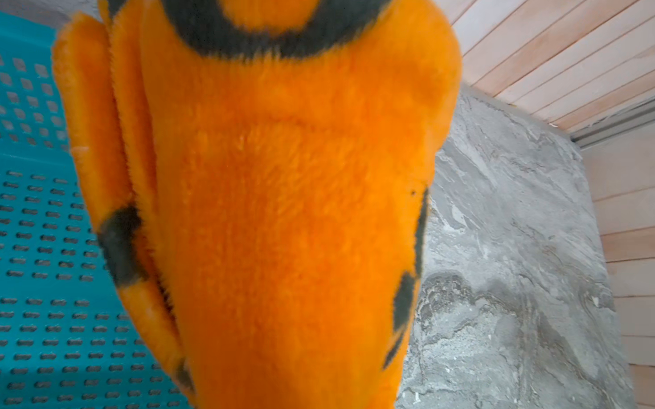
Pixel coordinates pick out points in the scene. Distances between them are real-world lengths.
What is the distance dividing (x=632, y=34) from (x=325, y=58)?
0.72 meters

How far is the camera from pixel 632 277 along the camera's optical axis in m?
0.64

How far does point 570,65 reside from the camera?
59.2 centimetres

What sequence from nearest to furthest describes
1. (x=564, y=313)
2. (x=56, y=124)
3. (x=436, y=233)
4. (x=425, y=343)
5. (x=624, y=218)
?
(x=56, y=124) → (x=425, y=343) → (x=436, y=233) → (x=564, y=313) → (x=624, y=218)

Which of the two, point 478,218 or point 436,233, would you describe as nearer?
point 436,233

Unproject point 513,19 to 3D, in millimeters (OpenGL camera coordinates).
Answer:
(268, 252, -495)

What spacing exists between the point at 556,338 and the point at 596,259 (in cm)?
21.6

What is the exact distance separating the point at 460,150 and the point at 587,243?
1.110ft

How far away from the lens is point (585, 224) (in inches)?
24.98

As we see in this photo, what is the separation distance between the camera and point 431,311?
38.2cm

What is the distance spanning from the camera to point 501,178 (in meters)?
0.53

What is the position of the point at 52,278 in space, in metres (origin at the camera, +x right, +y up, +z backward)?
(-0.210, -0.053, -0.200)

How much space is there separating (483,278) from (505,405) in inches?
5.93

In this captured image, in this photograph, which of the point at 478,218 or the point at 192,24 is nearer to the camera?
the point at 192,24

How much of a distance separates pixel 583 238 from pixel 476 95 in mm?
323

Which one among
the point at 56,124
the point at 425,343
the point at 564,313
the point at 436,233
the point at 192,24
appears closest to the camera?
the point at 192,24

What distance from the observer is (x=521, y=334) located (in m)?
0.46

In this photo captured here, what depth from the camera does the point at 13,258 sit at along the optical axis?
0.624 ft

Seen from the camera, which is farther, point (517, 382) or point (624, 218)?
point (624, 218)

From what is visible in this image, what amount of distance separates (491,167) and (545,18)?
210 mm

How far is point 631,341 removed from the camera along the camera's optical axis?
614 millimetres

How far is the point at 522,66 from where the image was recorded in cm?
58.0

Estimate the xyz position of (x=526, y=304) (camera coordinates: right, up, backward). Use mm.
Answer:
(289, -141, -480)
